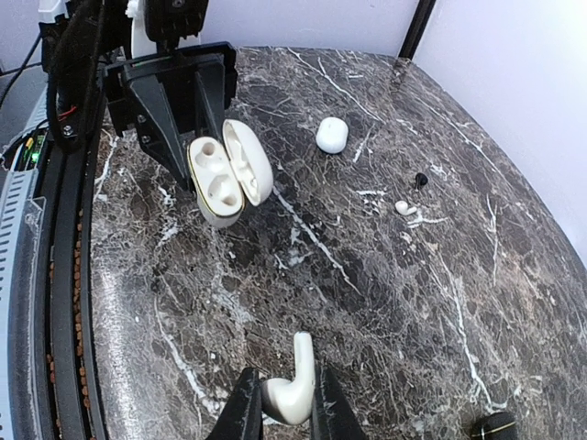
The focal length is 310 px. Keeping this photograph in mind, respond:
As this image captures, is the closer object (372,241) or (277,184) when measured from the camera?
(372,241)

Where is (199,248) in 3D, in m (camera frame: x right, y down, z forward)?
(-0.080, 0.026, 0.287)

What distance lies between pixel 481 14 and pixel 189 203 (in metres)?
0.724

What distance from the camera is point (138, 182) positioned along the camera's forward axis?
0.320 metres

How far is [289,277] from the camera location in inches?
11.25

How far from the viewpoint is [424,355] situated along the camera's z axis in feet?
0.846

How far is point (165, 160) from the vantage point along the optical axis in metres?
0.200

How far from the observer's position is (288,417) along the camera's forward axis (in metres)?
0.075

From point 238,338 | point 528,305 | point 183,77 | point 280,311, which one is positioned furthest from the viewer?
point 528,305

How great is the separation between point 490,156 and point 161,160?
0.559m

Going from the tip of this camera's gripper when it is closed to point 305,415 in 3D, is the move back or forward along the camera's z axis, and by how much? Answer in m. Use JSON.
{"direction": "back", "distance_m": 0.029}

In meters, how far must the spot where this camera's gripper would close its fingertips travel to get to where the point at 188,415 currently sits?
0.159

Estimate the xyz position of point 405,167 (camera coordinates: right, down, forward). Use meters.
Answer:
(0.170, -0.076, 0.416)

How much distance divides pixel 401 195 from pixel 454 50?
20.39 inches

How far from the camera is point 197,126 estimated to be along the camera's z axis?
0.762 feet

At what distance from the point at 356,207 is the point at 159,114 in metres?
0.243

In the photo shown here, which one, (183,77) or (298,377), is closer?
(298,377)

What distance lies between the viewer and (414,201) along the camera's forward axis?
0.377 meters

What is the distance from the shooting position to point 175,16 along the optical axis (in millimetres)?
144

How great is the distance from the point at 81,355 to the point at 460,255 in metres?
0.411

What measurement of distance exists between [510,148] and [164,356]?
27.65 inches

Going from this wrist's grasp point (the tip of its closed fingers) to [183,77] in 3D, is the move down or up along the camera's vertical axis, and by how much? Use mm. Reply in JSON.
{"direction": "up", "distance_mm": 152}

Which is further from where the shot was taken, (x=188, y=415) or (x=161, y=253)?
(x=161, y=253)

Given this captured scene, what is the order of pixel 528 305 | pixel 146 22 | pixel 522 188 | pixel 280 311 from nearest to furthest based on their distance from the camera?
pixel 146 22 < pixel 280 311 < pixel 528 305 < pixel 522 188

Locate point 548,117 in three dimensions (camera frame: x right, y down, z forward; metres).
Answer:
(0.507, -0.199, 0.435)

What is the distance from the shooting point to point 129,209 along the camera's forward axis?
0.977ft

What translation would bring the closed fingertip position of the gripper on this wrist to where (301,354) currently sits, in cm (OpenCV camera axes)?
(0.5, -1.0, 0.0)
